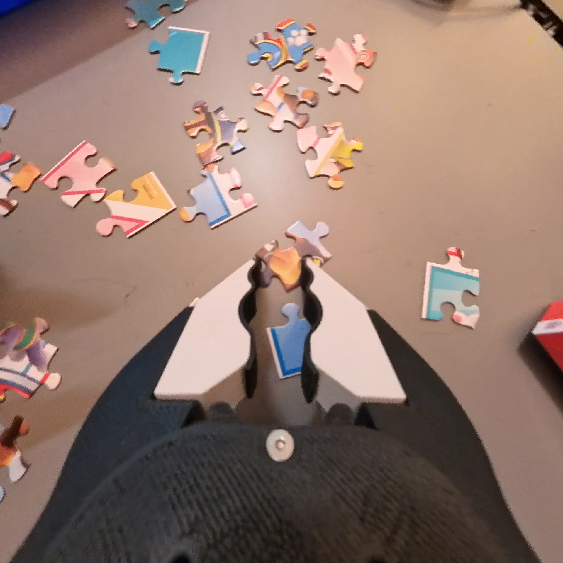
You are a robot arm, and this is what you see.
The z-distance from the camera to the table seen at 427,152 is 17 centimeters.
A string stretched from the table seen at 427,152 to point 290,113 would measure 10 centimeters.
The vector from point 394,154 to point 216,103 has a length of 14 centimeters.
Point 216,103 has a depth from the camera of 18 centimeters.
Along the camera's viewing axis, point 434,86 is 18 centimeters out.
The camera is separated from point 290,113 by 17 centimeters.
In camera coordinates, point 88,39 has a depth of 19 centimeters.
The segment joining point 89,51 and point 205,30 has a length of 9 centimeters.
